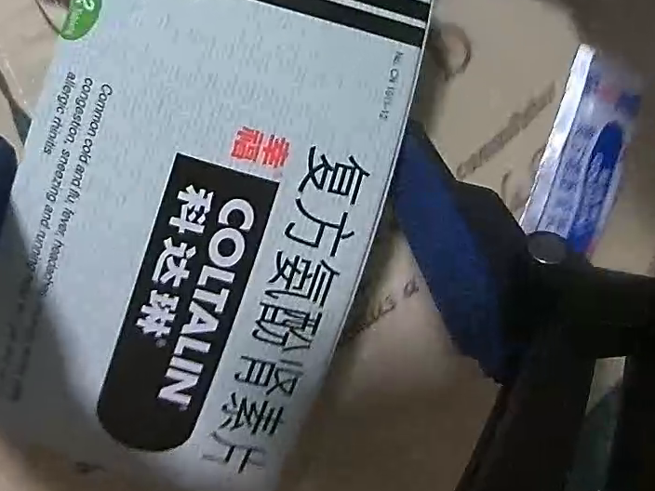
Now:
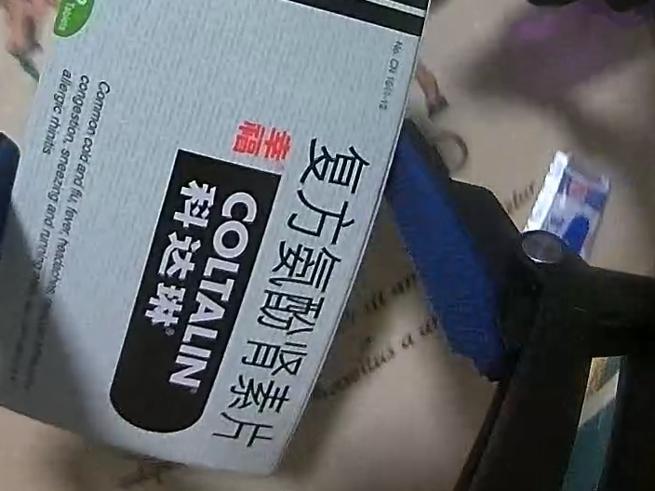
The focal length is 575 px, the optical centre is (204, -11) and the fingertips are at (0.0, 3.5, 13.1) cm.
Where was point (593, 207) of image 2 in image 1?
[625, 114]
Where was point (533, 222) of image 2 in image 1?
[555, 139]
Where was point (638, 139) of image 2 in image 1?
out of view
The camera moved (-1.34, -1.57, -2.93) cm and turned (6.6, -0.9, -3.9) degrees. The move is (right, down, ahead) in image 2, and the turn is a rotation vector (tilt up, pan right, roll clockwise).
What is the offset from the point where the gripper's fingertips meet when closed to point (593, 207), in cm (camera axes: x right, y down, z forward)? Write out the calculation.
Same point in image 1: (625, 114)
Lens distortion: too large to triangulate
Estimated depth ≈ 14.0 cm
Right of the camera ≈ 12.2 cm
Down from the camera ≈ 6.9 cm
From the fingertips = (right, down, depth) - fingertips = (12.2, 6.9, 14.0) - (0.0, 3.5, 13.1) = (12.2, 3.4, 0.9) cm
Between the fingers? no
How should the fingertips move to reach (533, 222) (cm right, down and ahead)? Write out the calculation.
Same point in image 1: (555, 139)
Lens distortion: too large to triangulate
Estimated depth ≈ 14.4 cm
Right of the camera ≈ 10.0 cm
Down from the camera ≈ 7.1 cm
From the fingertips = (right, down, depth) - fingertips = (10.0, 7.1, 14.4) - (0.0, 3.5, 13.1) = (10.0, 3.6, 1.3) cm
Between the fingers? no
